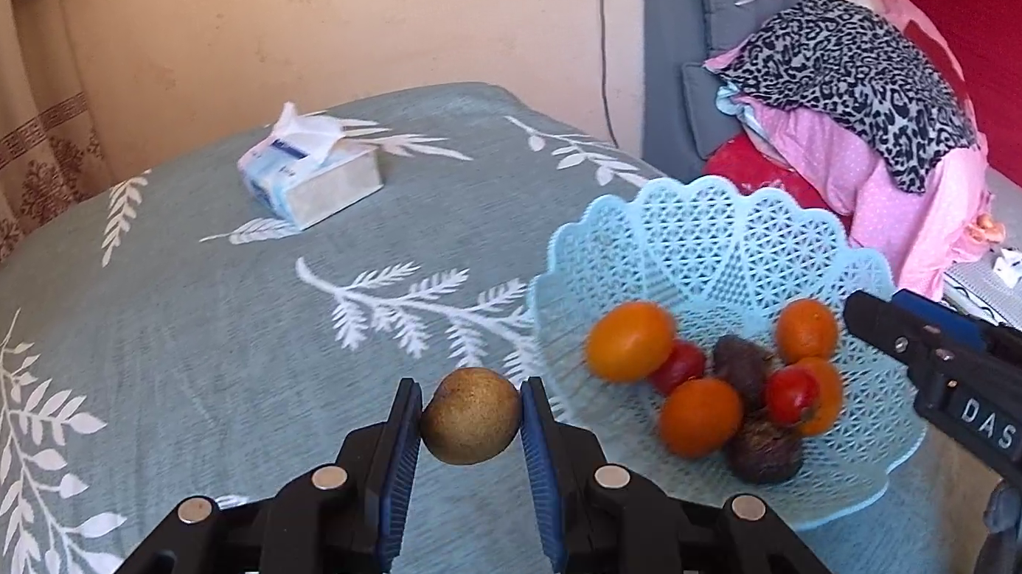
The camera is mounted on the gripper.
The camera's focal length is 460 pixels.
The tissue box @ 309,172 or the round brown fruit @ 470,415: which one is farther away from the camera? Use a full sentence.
Of the tissue box @ 309,172 and the round brown fruit @ 470,415, the one with the larger depth is the tissue box.

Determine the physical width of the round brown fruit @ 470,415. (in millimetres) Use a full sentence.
Width-wise, the round brown fruit @ 470,415 comes in at 24 mm.

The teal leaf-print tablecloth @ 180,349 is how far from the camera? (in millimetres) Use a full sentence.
The range from the camera to the teal leaf-print tablecloth @ 180,349 is 267 mm.

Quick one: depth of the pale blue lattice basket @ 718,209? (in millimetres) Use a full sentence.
Looking through the camera, the pale blue lattice basket @ 718,209 is about 256 mm away.

